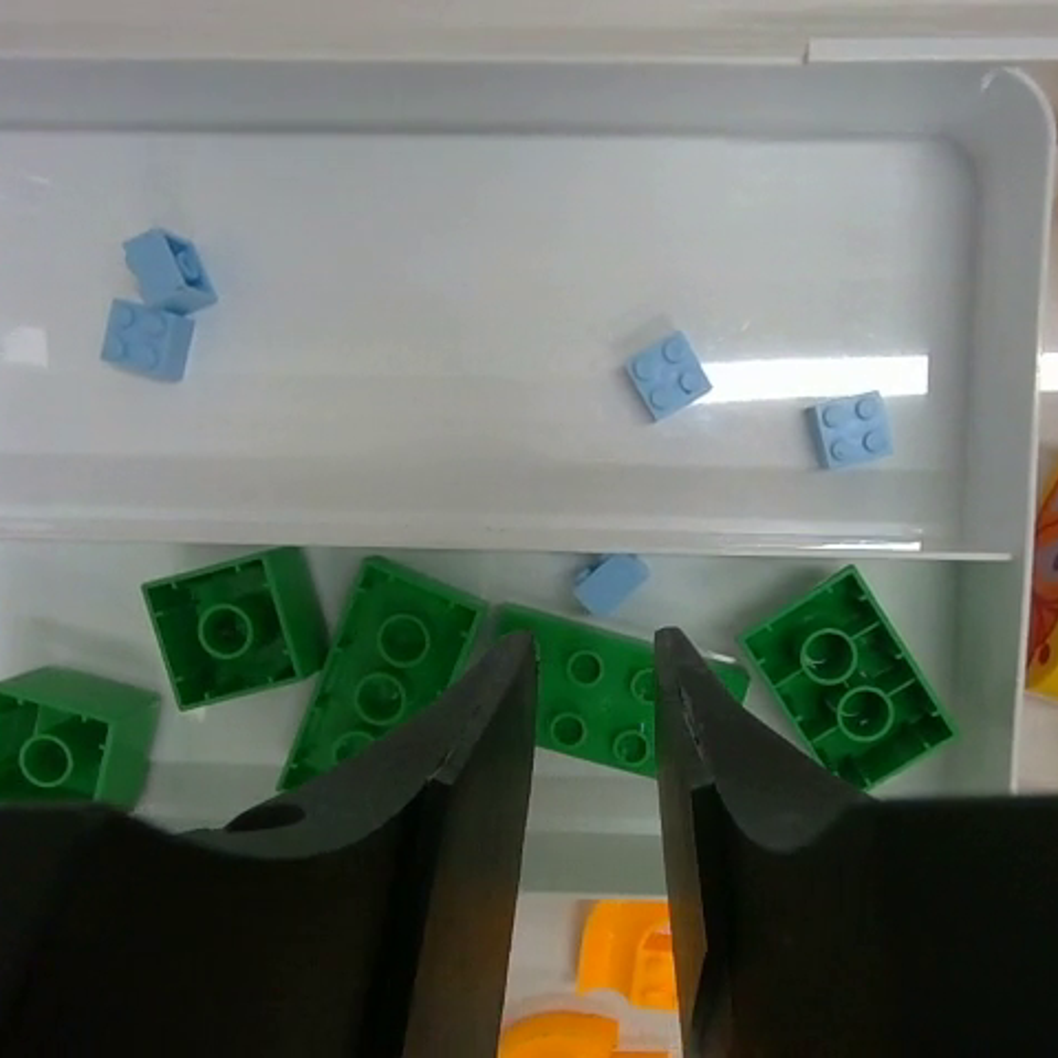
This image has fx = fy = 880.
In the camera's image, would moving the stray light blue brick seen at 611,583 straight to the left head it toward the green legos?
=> Yes
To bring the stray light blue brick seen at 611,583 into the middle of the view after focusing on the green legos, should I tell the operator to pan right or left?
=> Right
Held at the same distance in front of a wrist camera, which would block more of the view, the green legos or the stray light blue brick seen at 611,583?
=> The green legos
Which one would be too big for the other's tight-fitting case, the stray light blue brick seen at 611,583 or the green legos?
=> The green legos
